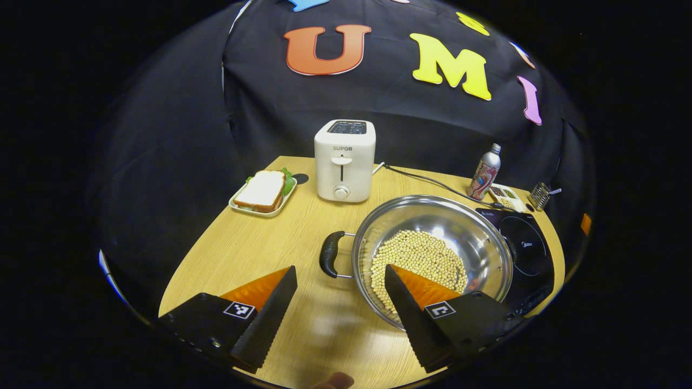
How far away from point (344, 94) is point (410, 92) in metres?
0.233

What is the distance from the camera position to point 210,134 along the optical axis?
0.417m

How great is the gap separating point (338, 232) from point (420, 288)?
0.140 meters

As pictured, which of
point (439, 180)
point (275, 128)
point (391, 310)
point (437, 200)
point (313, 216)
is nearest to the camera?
point (391, 310)

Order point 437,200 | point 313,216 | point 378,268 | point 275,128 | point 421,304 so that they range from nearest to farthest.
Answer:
point 421,304
point 378,268
point 437,200
point 313,216
point 275,128

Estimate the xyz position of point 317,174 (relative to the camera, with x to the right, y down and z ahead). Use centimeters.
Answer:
(-5.5, -5.3, 34.3)

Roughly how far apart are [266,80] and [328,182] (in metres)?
0.512

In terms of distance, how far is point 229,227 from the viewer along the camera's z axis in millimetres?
288

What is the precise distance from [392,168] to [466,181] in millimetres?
270

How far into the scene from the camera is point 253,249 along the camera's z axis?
0.256m

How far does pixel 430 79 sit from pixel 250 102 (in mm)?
659

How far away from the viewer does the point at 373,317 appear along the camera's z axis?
0.176m

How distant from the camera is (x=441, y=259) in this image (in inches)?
9.62

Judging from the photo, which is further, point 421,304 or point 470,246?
point 470,246

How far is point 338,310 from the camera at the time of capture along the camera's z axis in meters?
0.185

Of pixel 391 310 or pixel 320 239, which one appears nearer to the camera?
pixel 391 310

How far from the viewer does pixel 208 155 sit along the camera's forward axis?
17.31 inches

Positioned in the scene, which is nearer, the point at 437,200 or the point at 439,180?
the point at 437,200

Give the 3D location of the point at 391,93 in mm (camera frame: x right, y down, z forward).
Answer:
(160, -404, 478)

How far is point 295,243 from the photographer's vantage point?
279mm

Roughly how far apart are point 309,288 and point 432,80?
754 millimetres

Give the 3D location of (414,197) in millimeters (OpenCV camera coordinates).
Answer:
(124, 0, 288)

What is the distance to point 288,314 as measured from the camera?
0.570 feet
